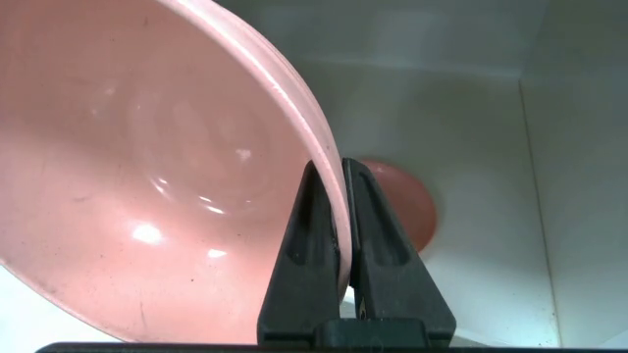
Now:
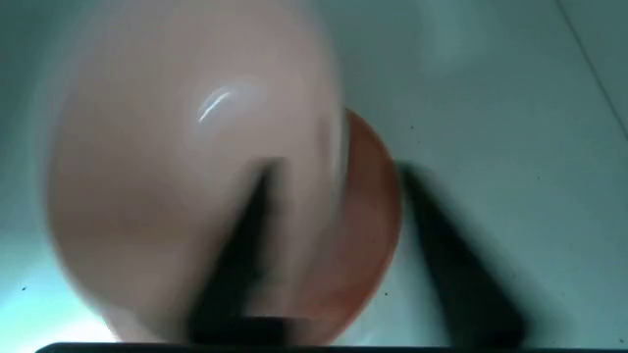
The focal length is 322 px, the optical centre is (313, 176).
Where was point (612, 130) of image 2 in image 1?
[544, 224]
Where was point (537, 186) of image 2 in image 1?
[504, 243]
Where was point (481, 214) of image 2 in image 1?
[473, 249]
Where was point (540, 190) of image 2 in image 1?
[505, 245]
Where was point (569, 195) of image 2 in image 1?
[518, 251]
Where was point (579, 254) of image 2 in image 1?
[516, 276]
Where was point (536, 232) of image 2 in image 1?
[498, 263]
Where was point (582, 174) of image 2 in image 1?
[527, 242]
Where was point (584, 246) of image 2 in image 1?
[519, 274]
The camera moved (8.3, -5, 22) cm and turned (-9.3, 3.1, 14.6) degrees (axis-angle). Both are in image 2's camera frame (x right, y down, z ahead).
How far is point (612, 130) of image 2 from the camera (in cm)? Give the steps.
Match in image 1: (544, 224)
Lens distortion: small
Without the rotation = (544, 224) rotated by (9.3, -3.1, -14.6) degrees = (517, 116)
Shift in x = 517 - 612 = -95 px
Pixels from centre = 517 - 313 = 204 px
Depth = (focal length × move right - pixels from centre × move ahead) / shift = (322 × 8.3 - 204 × 22) / (-95) = (2672.6 - 4488) / (-95) = -1815.4 / (-95) = 19.1 cm
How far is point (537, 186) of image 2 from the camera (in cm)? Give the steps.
Match in image 1: (504, 243)
Lens distortion: small
Without the rotation = (504, 243) rotated by (9.3, -3.1, -14.6) degrees = (484, 143)
Shift in x = 484 - 537 = -53 px
Pixels from centre = 484 - 313 = 171 px
Depth = (focal length × move right - pixels from centre × move ahead) / shift = (322 × 8.3 - 171 × 22) / (-53) = (2672.6 - 3762) / (-53) = -1089.4 / (-53) = 20.6 cm
